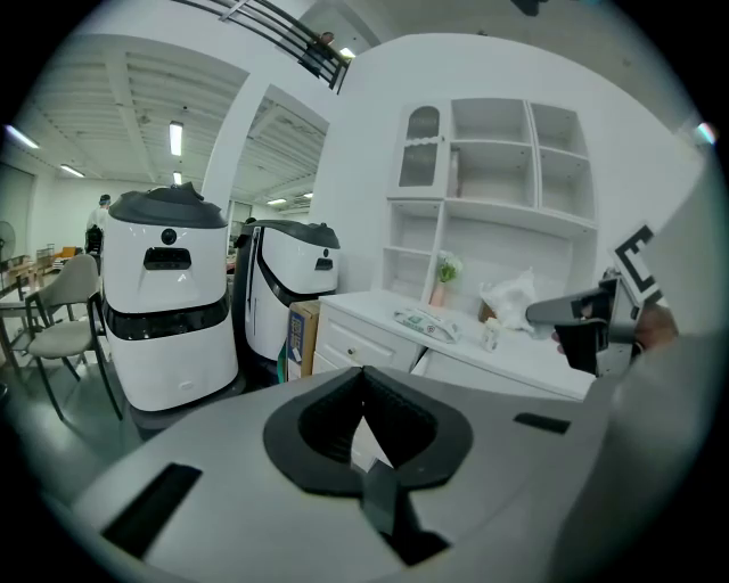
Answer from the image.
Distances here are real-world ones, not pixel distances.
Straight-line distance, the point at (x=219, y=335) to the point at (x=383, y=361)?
27.1in.
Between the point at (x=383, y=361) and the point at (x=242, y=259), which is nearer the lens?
The point at (x=383, y=361).
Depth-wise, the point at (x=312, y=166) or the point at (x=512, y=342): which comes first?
The point at (x=512, y=342).
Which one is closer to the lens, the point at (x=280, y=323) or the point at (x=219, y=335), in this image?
The point at (x=219, y=335).
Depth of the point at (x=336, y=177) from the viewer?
54.7in.
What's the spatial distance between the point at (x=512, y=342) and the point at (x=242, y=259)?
57.6in.
